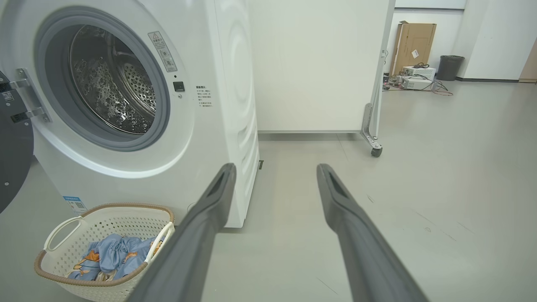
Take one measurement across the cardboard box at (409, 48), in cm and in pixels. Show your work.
True size ≈ 44.1 cm
Opposite edges: (394, 46), (429, 52)
Size in pixels = √((429 - 394)² + (52 - 46)²) = 36 px
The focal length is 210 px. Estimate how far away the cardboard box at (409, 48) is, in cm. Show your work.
Depth = focal length × true size / size in pixels = 210 × 44.1 / 36 = 257.2 cm
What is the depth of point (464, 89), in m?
2.035
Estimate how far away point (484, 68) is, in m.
2.157
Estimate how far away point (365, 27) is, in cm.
86.6
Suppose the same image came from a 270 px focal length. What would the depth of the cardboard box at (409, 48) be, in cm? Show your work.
Depth = focal length × true size / size in pixels = 270 × 44.1 / 36 = 330.8 cm
